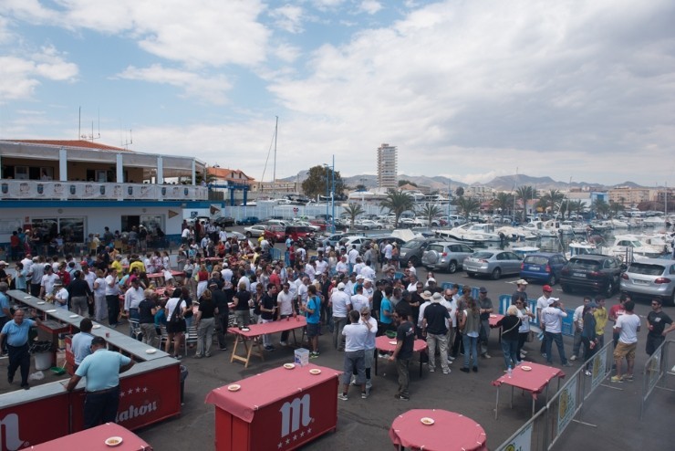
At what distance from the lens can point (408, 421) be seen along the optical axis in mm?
5723

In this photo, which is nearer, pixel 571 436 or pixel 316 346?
pixel 571 436

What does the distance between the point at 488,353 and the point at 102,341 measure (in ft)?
28.8

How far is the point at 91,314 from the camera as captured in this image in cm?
1429

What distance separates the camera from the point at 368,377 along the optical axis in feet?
29.0

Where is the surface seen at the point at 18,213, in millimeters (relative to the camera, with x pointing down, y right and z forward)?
(-648, -16766, 24078)

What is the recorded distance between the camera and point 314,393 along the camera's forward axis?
6.89m

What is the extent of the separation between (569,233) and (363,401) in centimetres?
4712

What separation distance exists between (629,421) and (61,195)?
26642 millimetres

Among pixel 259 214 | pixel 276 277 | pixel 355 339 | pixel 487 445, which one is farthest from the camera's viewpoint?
pixel 259 214

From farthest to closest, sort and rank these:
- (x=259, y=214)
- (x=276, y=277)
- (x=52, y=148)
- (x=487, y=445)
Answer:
(x=259, y=214) → (x=52, y=148) → (x=276, y=277) → (x=487, y=445)

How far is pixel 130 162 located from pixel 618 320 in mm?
28111

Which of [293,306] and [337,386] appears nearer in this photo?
[337,386]

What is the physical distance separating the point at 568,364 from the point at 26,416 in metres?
10.4

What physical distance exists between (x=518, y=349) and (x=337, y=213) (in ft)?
180

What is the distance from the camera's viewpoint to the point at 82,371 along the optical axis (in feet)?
20.7

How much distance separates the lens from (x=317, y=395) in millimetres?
6965

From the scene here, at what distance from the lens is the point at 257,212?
186 ft

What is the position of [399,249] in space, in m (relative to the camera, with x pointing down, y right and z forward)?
(1.30, 3.36, 24.61)

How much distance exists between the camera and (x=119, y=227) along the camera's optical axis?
2781cm

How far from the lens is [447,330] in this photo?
9.80 m

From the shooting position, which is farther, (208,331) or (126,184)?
(126,184)

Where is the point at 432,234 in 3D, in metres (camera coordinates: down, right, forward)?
(0.72, 7.93, 38.09)
